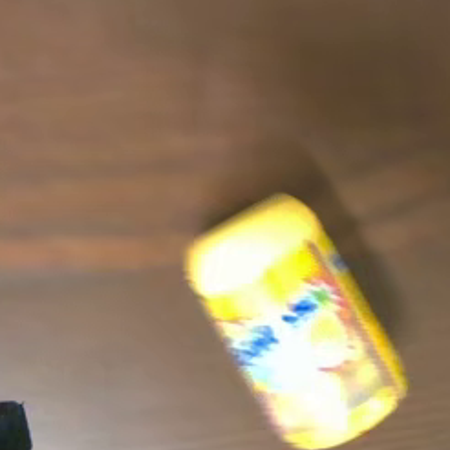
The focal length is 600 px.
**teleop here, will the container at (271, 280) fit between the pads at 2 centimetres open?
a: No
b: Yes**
a: No

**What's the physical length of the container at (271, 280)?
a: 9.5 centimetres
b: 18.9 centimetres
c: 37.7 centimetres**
a: 9.5 centimetres

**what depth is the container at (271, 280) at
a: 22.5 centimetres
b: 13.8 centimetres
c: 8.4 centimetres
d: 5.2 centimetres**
a: 22.5 centimetres

